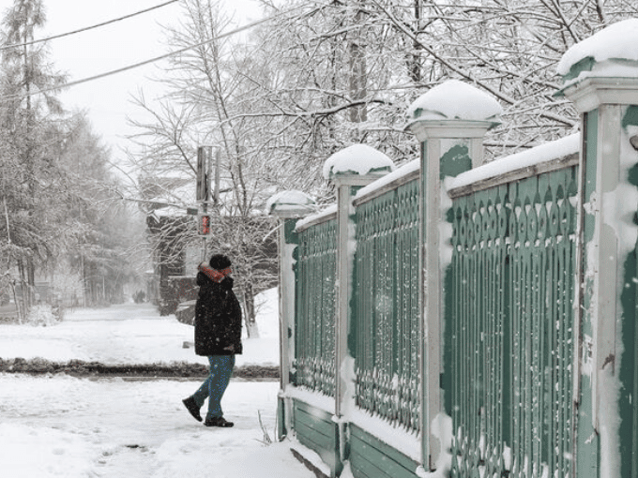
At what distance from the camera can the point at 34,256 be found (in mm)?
40561

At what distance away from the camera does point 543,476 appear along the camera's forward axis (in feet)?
9.88

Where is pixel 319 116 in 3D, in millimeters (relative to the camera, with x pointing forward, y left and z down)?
(11405, -4, -1471)

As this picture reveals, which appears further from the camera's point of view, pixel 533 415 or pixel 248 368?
pixel 248 368

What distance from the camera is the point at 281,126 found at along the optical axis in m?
12.2

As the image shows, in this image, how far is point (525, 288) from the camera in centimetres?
318

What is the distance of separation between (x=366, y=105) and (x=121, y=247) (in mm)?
66471

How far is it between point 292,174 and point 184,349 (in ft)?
27.8

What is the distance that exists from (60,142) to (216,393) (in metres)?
36.3

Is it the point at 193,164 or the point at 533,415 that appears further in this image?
the point at 193,164

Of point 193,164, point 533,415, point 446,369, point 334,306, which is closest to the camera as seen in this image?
point 533,415

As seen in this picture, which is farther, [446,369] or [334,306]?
[334,306]

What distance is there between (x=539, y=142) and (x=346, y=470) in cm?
394

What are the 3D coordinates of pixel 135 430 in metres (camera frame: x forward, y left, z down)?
(9.50, 1.86, 1.94)

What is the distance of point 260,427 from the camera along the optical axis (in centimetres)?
972

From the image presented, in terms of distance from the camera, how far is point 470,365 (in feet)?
12.6

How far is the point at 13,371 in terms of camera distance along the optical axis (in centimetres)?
1640

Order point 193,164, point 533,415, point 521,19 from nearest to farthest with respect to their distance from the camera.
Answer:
1. point 533,415
2. point 521,19
3. point 193,164

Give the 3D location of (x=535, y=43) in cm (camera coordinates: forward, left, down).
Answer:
(861, -193, -175)

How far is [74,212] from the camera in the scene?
56.6 meters

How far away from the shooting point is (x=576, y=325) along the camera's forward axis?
8.32 feet

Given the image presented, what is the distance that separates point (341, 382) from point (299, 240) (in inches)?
87.2

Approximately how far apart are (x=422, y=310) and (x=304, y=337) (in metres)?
3.72
